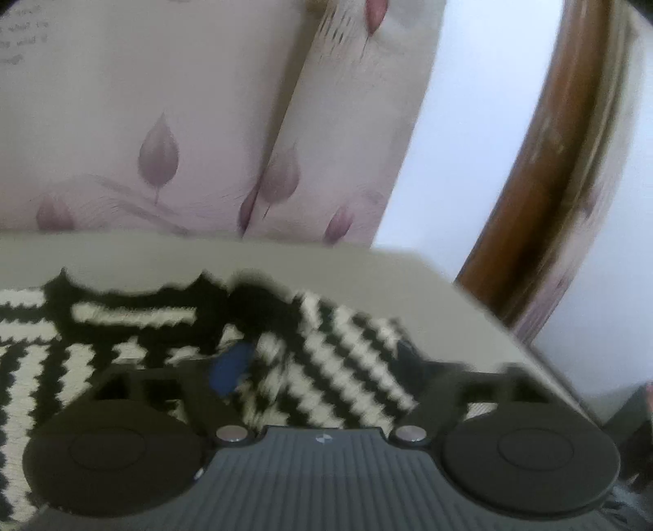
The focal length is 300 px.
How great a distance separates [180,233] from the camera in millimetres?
378

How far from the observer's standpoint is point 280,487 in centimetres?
4.8

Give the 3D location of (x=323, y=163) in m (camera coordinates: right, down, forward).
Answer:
(0.000, -0.147, 0.391)

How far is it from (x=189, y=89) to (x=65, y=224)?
226mm

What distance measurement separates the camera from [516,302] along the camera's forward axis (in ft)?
3.431

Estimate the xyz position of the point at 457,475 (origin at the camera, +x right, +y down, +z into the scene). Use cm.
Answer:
(2.7, 4.1, 4.7)

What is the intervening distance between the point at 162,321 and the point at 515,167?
88.9 centimetres

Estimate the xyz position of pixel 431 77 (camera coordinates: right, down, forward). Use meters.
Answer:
(0.183, -0.331, 0.414)

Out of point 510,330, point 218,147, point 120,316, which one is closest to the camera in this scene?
point 120,316

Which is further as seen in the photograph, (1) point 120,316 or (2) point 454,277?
(2) point 454,277

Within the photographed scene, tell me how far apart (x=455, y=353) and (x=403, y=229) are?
0.311 metres

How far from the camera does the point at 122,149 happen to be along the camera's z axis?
27.7cm

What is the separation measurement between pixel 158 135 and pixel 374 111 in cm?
28.7

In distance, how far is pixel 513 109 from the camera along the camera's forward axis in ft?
1.845

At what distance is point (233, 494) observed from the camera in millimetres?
45

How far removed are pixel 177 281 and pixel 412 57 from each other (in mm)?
441

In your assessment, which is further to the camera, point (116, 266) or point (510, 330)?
point (510, 330)

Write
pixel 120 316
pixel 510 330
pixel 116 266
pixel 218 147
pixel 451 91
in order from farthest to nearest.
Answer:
pixel 510 330 → pixel 451 91 → pixel 218 147 → pixel 116 266 → pixel 120 316

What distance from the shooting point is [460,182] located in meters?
0.613

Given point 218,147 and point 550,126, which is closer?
point 218,147

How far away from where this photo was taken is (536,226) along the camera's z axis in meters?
0.971

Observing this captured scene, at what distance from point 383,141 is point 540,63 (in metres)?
0.618

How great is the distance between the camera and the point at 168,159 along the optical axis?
0.317 m
